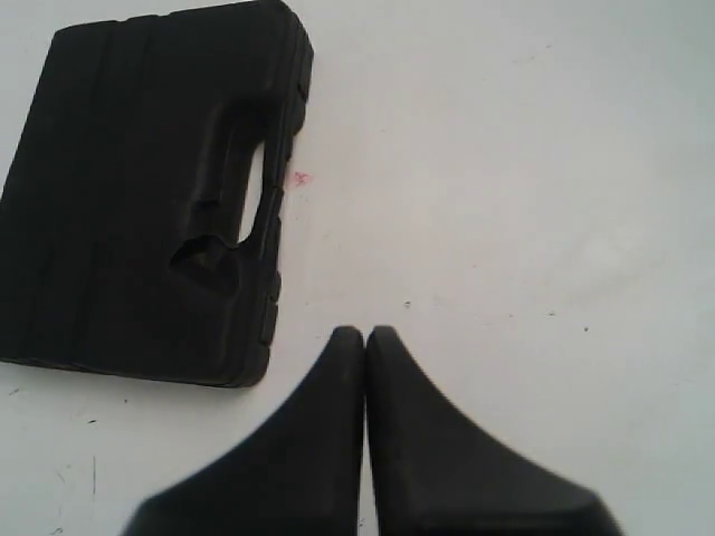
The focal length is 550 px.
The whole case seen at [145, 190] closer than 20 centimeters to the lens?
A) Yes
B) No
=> B) No
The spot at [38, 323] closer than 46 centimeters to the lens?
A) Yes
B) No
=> A) Yes
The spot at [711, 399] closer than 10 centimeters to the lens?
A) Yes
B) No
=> B) No
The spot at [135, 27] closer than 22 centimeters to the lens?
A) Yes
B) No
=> B) No
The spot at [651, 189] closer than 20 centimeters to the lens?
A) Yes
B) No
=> B) No
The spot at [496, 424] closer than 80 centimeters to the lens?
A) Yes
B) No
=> A) Yes
